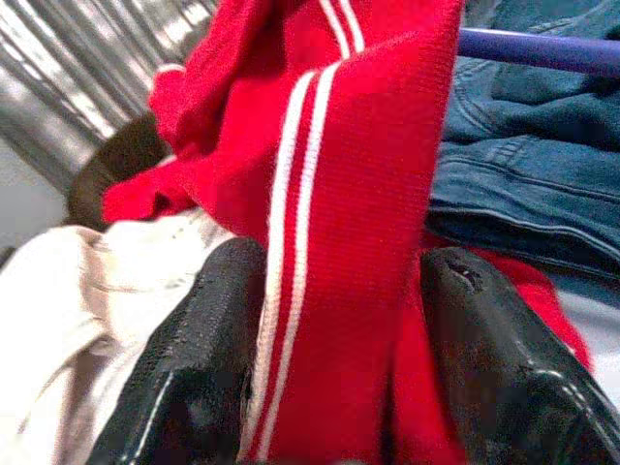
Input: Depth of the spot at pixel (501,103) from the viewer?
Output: around 22.6 cm
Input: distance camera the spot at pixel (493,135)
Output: around 22.9 cm
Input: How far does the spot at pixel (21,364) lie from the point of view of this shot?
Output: around 18.2 cm
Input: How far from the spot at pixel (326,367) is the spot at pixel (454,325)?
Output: around 2.7 cm
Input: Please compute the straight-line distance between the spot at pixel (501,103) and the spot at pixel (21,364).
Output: around 28.4 cm
